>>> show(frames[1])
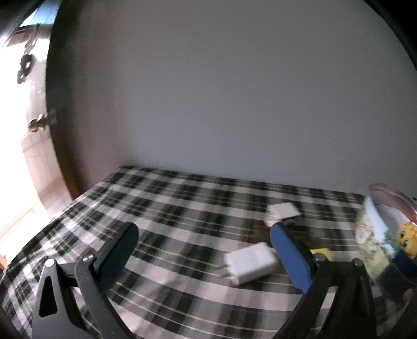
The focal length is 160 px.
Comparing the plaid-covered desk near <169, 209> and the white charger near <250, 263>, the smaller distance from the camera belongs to the white charger.
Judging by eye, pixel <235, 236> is 20.7 cm from the camera.
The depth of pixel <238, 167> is 34.1 cm.
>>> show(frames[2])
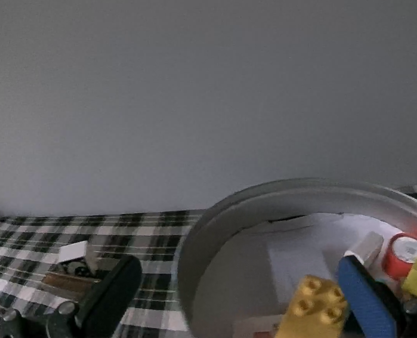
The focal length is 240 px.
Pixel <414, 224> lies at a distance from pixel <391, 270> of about 7.0 cm.
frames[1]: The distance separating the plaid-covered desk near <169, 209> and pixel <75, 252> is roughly 17.9 cm.
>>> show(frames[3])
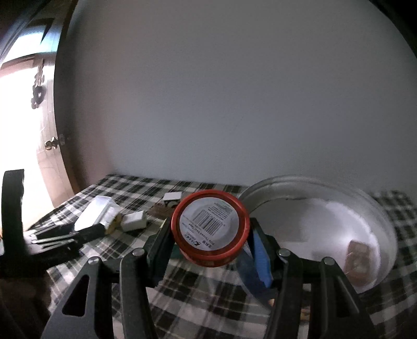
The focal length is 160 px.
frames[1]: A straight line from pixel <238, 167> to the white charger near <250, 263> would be 23.0 cm long.
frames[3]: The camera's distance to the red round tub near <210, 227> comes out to 10.0 cm.
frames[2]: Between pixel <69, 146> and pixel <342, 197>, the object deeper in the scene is pixel <69, 146>.
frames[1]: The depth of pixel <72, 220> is 22.3 cm.
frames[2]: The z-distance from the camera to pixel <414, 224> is 18.5 cm.
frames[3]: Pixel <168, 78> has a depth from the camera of 35.7 cm.
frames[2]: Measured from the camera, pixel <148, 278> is 22.9 cm away.
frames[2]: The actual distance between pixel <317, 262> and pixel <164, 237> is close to 19.2 cm.
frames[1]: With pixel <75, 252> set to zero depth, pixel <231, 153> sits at 17.1 cm.
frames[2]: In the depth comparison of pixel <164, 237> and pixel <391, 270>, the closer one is pixel <391, 270>.
